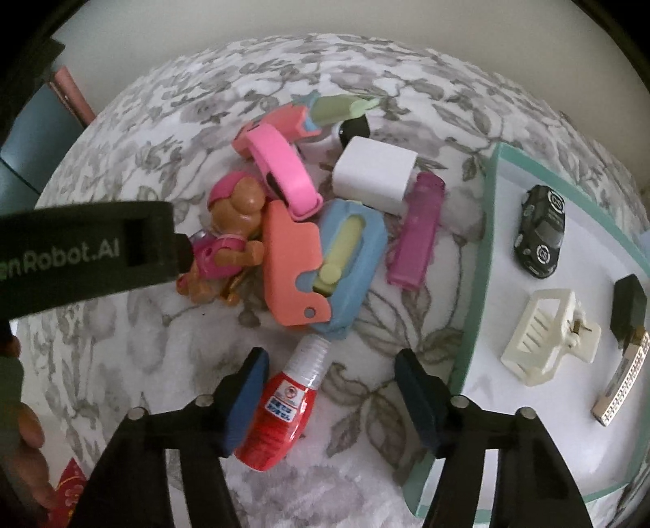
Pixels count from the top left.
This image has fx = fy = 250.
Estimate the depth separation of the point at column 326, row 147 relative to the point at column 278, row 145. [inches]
1.4 in

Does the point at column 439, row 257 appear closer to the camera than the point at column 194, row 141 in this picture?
Yes

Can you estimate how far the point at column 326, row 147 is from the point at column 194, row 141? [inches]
5.7 in

